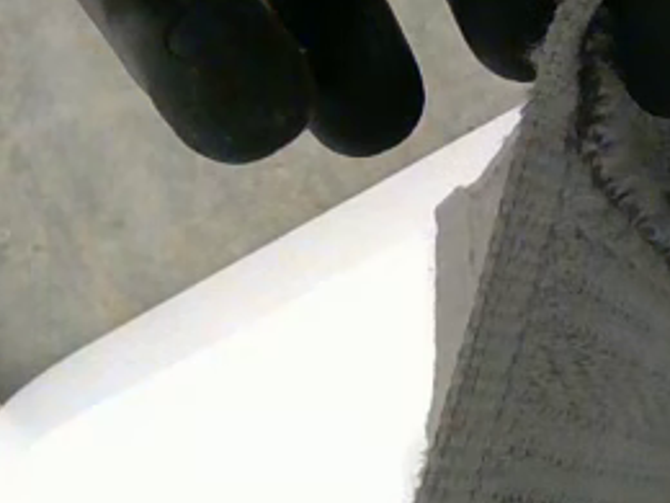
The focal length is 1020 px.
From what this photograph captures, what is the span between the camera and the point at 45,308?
67.1 centimetres

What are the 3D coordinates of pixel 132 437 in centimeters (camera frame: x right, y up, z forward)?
(-8.6, -8.1, 47.8)

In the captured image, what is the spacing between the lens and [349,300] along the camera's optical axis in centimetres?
48.2

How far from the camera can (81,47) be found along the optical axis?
628 mm

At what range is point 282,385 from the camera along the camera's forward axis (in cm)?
43.6

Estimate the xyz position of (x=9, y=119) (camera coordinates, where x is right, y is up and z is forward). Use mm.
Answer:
(-189, 79, 639)

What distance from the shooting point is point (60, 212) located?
0.655 meters

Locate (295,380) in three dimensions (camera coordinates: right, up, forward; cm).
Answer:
(-1.5, -5.2, 43.2)

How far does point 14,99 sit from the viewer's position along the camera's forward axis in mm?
636

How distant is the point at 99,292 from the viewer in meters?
0.669

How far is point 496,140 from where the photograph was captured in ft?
1.966

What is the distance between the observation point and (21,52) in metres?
0.629
